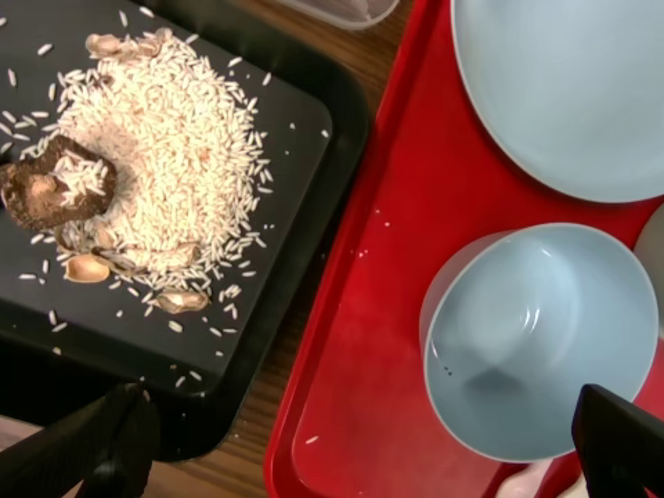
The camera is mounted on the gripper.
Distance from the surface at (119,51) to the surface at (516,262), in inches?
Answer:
8.5 in
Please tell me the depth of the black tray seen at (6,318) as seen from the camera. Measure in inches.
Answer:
8.7 in
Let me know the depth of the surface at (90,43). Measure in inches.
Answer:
7.8 in
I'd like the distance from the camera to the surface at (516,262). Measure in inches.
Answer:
9.4 in
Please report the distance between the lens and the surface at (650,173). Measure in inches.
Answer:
8.9 in
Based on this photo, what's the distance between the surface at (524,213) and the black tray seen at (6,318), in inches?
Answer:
10.3 in
